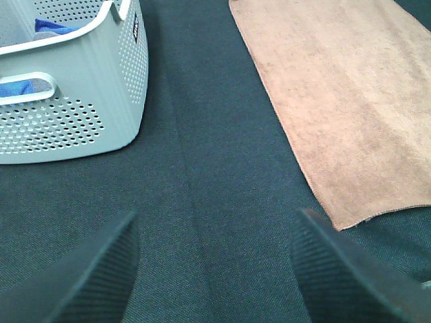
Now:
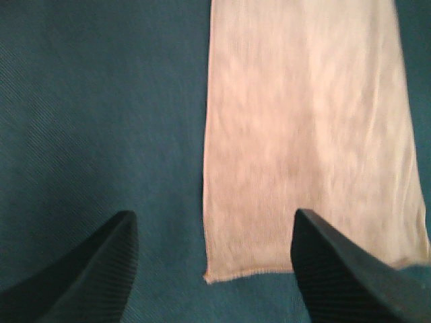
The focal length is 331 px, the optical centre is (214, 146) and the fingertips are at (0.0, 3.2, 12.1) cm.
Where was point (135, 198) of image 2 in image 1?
[262, 197]
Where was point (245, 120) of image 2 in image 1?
[317, 129]
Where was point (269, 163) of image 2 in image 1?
[351, 147]
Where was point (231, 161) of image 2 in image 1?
[319, 156]
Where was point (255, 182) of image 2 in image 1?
[345, 162]
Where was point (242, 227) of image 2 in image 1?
[350, 194]
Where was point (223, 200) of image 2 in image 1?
[325, 181]
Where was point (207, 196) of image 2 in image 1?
[311, 182]
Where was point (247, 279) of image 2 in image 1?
[369, 221]
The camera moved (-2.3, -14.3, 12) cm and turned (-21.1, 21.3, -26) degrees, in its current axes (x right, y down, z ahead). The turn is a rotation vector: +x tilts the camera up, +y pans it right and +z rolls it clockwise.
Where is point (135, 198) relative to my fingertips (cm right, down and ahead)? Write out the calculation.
In image 1: (262, 197)
Lens distortion: small
Without the rotation = (262, 197) rotated by (21.1, -21.3, 26) degrees = (140, 64)
Disparity in y = 64 - 198 = -134 px
Pixels from centre = 64 - 146 = -82 px
Depth = (focal length * move down - pixels from centre * move ahead) / disparity = (331 * (-14.3) - (-82) * 12) / (-134) = (-4733.3 - (-984)) / (-134) = -3749.3 / (-134) = 28.0 cm
Right of the camera = (x - centre x) * depth / focal length = (135 - 214) * 28.0 / 331 = -6.7 cm
Down from the camera = (y - centre y) * depth / focal length = (198 - 146) * 28.0 / 331 = 4.4 cm
Offset = (right, down, depth) - fingertips = (-6.7, 4.4, 28.0) - (0.0, 3.2, 12.1) = (-6.7, 1.2, 15.9) cm
If I closed now, would that point be between the fingertips? no
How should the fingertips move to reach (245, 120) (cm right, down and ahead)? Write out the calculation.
In image 1: (317, 129)
Lens distortion: small
Without the rotation = (317, 129) rotated by (21.1, -21.3, 26) degrees = (221, 27)
Disparity in y = 27 - 120 = -93 px
Pixels from centre = 27 - 146 = -119 px
Depth = (focal length * move down - pixels from centre * move ahead) / disparity = (331 * (-14.3) - (-119) * 12) / (-93) = (-4733.3 - (-1428)) / (-93) = -3305.3 / (-93) = 35.5 cm
Right of the camera = (x - centre x) * depth / focal length = (245 - 214) * 35.5 / 331 = 3.3 cm
Down from the camera = (y - centre y) * depth / focal length = (120 - 146) * 35.5 / 331 = -2.8 cm
Offset = (right, down, depth) - fingertips = (3.3, -2.8, 35.5) - (0.0, 3.2, 12.1) = (3.3, -6.0, 23.4) cm
If I closed now, would that point be between the fingertips? no
